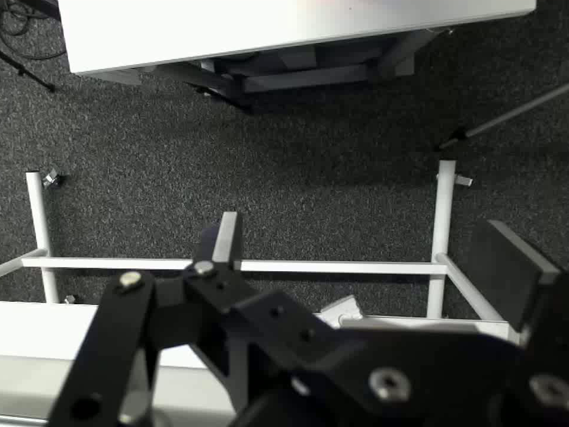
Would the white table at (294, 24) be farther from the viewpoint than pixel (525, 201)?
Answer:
no
